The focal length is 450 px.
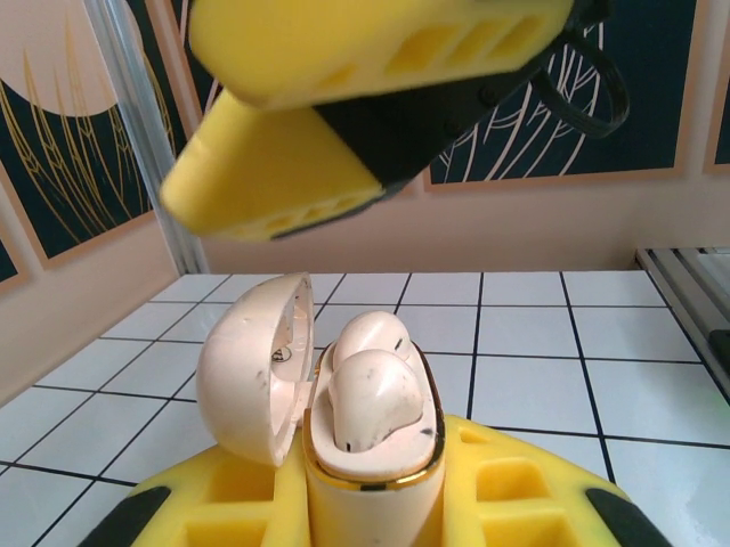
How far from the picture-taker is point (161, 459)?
387 millimetres

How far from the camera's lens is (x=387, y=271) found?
732 millimetres

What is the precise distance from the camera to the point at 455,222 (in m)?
0.672

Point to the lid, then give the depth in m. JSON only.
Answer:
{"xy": [253, 365], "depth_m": 0.061}

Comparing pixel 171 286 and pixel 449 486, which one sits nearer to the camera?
pixel 449 486

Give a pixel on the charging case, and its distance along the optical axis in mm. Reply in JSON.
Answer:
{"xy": [376, 519], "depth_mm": 60}

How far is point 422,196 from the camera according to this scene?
2.201 feet

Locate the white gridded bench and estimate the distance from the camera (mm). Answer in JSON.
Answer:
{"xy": [639, 376], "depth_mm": 396}

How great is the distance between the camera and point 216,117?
0.381 feet

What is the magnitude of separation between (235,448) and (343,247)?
26.76 inches

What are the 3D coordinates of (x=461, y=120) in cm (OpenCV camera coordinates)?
(2.9, -4.7, 13.5)

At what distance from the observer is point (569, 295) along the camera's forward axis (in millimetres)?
536

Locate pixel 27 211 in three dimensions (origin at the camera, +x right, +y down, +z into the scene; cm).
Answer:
(-42.5, -8.2, 56.6)

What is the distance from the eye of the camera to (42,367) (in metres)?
0.578

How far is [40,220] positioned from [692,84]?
82.1 centimetres

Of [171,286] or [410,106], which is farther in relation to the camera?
[171,286]

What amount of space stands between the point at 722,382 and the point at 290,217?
1.372ft

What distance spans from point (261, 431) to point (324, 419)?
0.012m

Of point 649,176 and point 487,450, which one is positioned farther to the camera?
point 649,176

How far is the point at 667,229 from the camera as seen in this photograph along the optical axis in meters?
0.597
